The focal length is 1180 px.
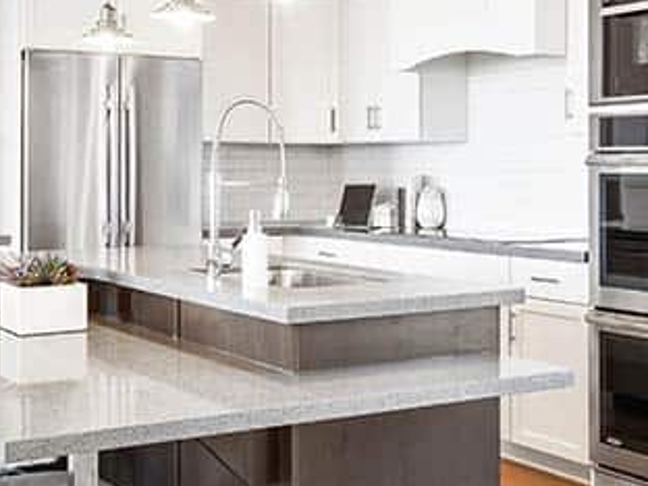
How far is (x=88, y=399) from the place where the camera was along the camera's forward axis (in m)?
2.56

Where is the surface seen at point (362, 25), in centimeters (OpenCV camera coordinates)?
(21, -121, 650)

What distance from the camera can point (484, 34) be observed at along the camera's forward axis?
5127 millimetres

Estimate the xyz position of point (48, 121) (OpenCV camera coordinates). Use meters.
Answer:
(-1.33, -0.59, 5.69)

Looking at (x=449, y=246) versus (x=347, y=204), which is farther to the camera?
(x=347, y=204)

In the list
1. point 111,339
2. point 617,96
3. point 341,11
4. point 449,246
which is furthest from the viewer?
point 341,11

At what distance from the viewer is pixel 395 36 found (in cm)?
575

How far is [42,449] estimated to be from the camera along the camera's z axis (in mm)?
2221

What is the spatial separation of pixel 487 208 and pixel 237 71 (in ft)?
5.55

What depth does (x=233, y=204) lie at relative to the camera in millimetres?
6859

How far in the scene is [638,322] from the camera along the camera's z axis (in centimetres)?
425

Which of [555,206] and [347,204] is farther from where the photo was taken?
[347,204]

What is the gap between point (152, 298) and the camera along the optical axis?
3584 millimetres

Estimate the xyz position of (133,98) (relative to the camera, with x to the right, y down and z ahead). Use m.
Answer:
(-0.96, -0.73, 5.91)

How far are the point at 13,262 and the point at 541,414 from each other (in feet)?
7.23

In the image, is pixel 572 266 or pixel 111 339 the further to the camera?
pixel 572 266

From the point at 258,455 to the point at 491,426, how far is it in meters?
0.64

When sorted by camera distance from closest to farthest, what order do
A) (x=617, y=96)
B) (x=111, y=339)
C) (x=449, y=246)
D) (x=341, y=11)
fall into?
(x=111, y=339)
(x=617, y=96)
(x=449, y=246)
(x=341, y=11)

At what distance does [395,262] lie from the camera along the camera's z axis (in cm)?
565

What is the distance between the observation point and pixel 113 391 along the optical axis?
2.65m

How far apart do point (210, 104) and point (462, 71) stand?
4.80 ft

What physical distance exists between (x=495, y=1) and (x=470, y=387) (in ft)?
8.93

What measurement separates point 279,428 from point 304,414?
0.34 m
